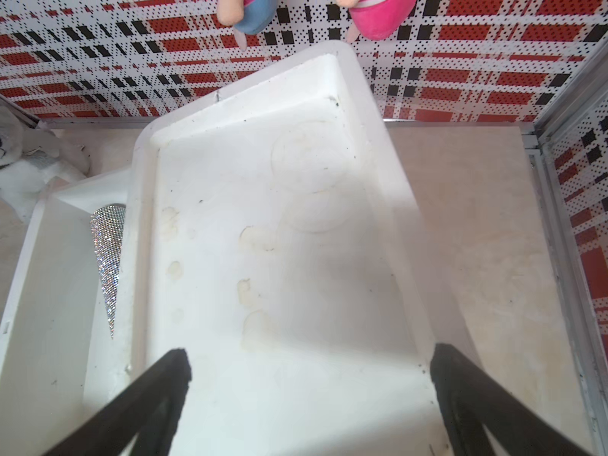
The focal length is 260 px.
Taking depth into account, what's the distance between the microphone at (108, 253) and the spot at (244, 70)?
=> 0.392 metres
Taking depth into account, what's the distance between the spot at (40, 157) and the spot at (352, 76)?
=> 0.595 metres
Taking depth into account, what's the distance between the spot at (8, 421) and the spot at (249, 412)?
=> 0.204 metres
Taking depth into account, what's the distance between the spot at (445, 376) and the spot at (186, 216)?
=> 0.199 metres
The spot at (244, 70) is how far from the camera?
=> 0.492 metres
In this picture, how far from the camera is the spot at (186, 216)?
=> 0.211 metres
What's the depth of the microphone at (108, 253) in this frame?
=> 0.270 metres
